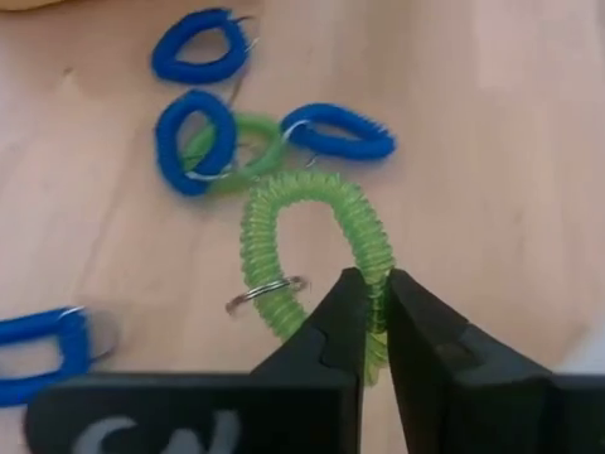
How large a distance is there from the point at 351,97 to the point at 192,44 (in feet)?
0.315

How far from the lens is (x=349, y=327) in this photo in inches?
2.88

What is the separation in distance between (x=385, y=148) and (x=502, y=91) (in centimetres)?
10.3

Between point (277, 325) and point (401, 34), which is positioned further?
point (401, 34)

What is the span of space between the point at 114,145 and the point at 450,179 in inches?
6.97

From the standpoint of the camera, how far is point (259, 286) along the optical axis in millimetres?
116

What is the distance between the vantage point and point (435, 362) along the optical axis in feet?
0.207

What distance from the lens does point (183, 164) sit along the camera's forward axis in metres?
0.201

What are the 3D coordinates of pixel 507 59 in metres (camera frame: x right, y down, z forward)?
(0.137, -0.112, 0.266)

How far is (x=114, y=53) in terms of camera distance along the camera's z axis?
0.232 m

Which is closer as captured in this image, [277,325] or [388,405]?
[277,325]

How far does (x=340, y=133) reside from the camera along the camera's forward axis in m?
0.225

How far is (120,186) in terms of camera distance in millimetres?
202

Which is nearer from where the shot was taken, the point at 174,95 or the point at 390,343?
the point at 390,343

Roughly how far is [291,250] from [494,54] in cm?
19.6

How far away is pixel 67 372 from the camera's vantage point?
162 mm

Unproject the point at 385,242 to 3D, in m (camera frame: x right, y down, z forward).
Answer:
(0.022, 0.004, 0.110)
